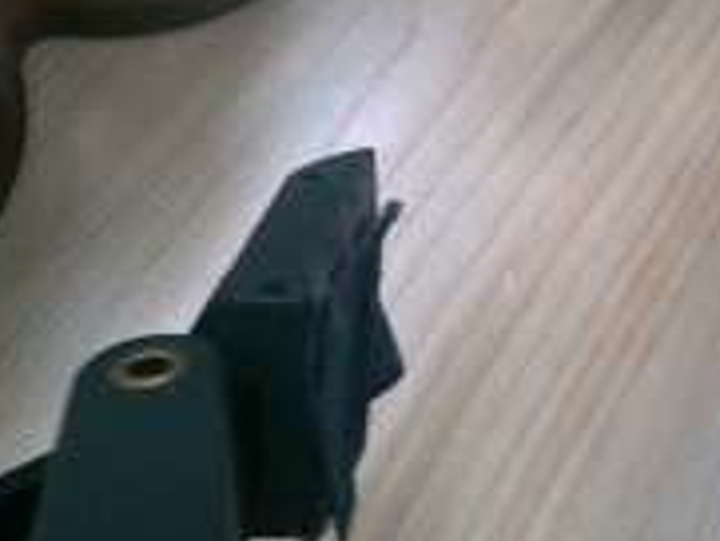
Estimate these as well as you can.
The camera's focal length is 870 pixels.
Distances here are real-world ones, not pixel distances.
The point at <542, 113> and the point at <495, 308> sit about 0.049 m from each other.
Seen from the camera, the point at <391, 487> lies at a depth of 0.156 m.
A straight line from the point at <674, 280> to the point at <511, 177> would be 0.041 m long.
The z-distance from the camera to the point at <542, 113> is 0.190 m.
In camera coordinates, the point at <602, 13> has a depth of 0.204 m.
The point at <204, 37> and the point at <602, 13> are 0.095 m apart.
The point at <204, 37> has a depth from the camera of 0.190 m.
